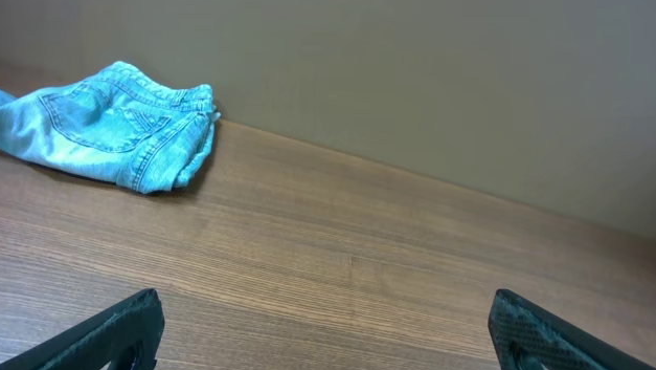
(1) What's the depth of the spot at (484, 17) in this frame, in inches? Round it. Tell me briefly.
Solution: Measured from the camera, the spot at (484, 17) is 20 in away.
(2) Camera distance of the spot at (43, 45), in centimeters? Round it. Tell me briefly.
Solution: Seen from the camera, the spot at (43, 45) lies at a depth of 54 cm.
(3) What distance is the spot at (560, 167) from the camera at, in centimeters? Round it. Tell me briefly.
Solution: The depth of the spot at (560, 167) is 63 cm.
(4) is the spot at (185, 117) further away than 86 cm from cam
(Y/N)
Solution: N.
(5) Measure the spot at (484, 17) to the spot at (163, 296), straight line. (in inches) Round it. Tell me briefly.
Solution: As the crow flies, the spot at (484, 17) to the spot at (163, 296) is 21 in.
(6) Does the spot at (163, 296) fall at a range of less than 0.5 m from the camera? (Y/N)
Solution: Y.
